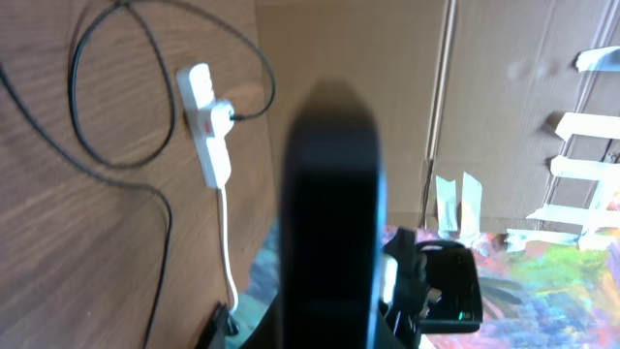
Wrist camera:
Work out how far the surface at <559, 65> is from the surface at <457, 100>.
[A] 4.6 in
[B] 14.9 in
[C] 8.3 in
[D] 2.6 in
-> [C]
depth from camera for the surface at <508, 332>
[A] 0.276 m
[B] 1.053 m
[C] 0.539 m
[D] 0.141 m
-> [B]
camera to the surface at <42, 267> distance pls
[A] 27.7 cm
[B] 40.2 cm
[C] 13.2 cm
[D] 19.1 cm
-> [A]
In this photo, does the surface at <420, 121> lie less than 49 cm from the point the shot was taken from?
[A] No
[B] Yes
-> [A]
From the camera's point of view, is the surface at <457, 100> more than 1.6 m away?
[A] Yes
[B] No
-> [B]
